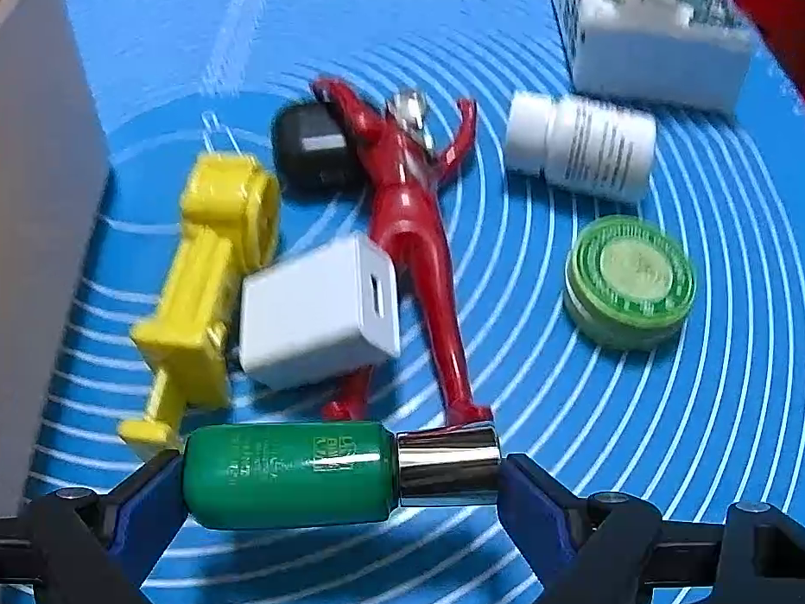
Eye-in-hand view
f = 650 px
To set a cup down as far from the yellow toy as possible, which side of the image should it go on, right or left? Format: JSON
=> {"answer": "right"}
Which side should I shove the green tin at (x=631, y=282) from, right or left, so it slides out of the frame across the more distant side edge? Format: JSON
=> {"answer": "right"}
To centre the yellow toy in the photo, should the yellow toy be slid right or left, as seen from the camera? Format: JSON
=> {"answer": "right"}
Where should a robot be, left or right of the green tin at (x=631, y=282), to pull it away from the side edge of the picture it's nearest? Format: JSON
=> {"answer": "left"}
